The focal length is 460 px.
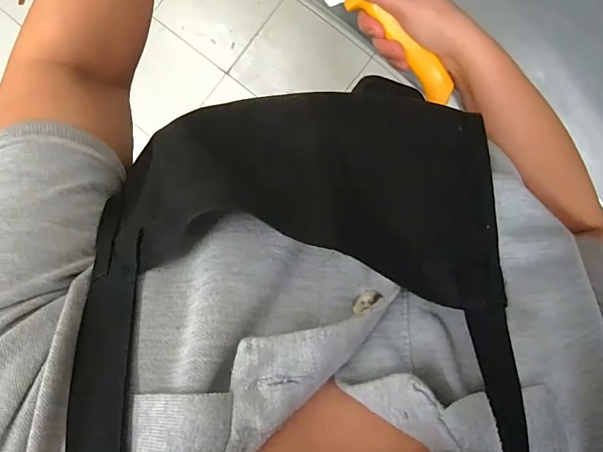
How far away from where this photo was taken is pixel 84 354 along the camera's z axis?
0.503 ft

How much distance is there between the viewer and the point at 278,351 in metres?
0.149

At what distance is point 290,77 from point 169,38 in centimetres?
38.6

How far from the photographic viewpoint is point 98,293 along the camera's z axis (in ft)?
0.564

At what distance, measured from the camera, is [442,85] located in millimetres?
382

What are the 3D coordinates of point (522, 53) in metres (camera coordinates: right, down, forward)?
(0.251, -0.166, 0.427)

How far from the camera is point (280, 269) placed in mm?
183

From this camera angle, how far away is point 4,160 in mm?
196

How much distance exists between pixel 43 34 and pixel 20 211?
14.0 cm

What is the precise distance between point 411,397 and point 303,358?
42 mm

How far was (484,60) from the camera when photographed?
13.56 inches

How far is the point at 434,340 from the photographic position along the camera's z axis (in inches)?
7.22

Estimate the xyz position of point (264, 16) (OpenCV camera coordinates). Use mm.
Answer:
(-82, -574, 1165)

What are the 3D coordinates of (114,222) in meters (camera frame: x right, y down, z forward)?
(-0.088, 0.000, 0.204)

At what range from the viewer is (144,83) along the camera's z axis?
1274 millimetres
